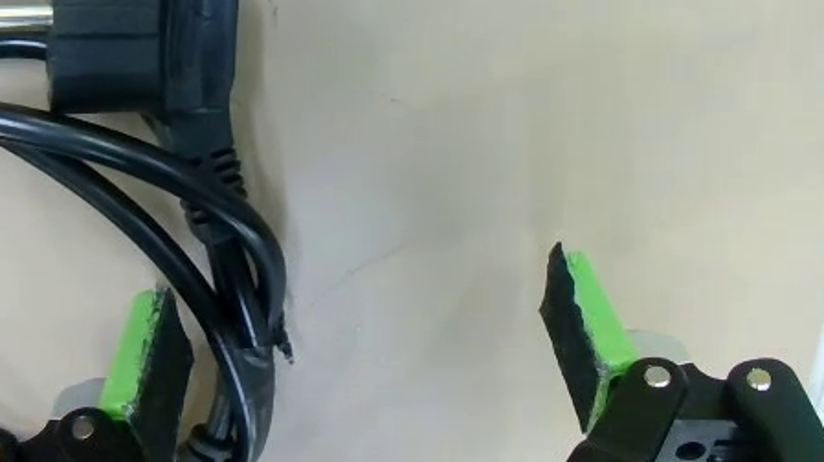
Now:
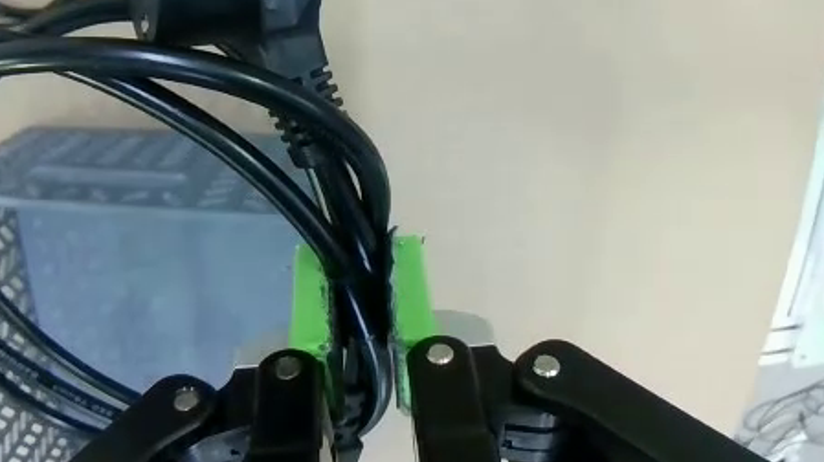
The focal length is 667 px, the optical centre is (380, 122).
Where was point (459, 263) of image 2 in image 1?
out of view
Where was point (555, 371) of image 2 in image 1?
on the gripper
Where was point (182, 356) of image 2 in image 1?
out of view
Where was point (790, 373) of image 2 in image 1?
hidden
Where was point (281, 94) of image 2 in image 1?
moved
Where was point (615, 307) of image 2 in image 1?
out of view
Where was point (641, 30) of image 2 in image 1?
[430, 405]
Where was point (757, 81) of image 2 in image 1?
hidden
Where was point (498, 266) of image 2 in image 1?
out of view
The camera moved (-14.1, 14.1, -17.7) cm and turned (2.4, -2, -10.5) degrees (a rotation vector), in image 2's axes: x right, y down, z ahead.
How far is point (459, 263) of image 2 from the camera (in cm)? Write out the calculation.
Same point in image 1: out of view, so can't triangulate
Depth ≈ 39.3 cm
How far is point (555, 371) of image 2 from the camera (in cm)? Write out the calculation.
Same point in image 1: it moves with the camera, so can't triangulate
Depth ≈ 10.4 cm
